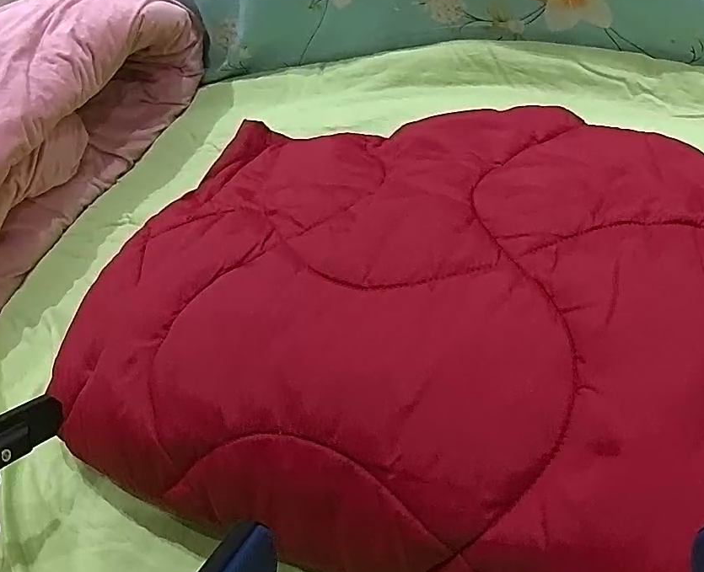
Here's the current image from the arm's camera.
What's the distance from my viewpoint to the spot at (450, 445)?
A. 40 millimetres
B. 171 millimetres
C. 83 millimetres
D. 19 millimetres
B. 171 millimetres

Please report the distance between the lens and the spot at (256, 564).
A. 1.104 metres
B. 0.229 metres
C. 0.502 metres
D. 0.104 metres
D. 0.104 metres

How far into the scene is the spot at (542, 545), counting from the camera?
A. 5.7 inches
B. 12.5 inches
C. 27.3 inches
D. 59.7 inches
A. 5.7 inches

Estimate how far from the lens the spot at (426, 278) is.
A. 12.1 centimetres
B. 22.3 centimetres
B. 22.3 centimetres

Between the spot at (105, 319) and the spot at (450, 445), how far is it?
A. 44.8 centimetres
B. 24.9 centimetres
B. 24.9 centimetres

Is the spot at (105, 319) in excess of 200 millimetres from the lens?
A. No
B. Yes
B. Yes

